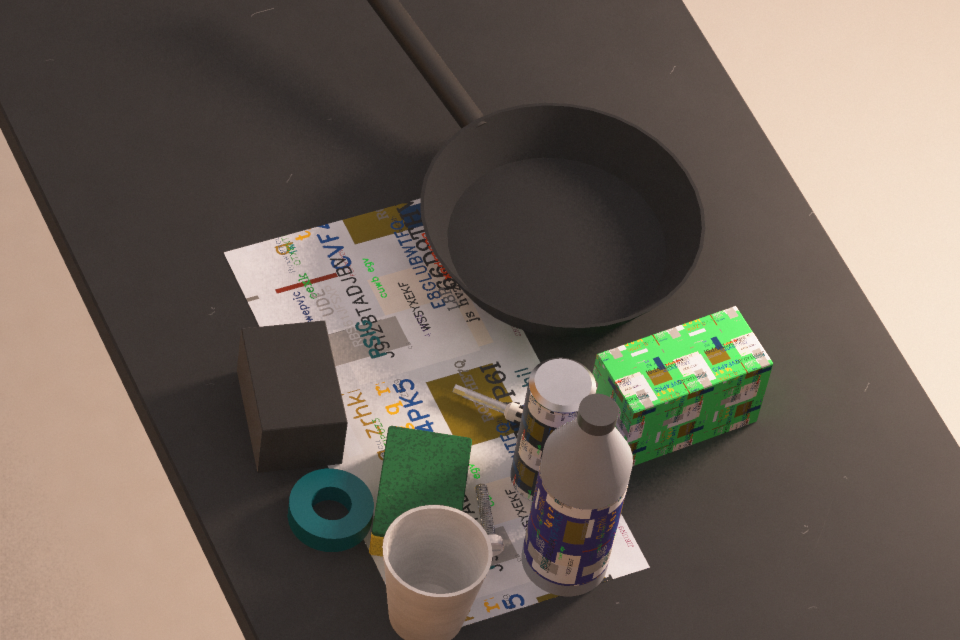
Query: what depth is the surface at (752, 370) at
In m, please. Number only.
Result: 3.04
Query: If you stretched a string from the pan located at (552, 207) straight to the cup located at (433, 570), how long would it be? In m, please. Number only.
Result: 0.40
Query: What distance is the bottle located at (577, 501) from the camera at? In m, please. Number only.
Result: 2.88
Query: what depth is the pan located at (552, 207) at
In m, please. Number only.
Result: 3.21
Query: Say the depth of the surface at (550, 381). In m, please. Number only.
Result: 2.94
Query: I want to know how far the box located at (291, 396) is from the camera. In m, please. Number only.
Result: 3.00
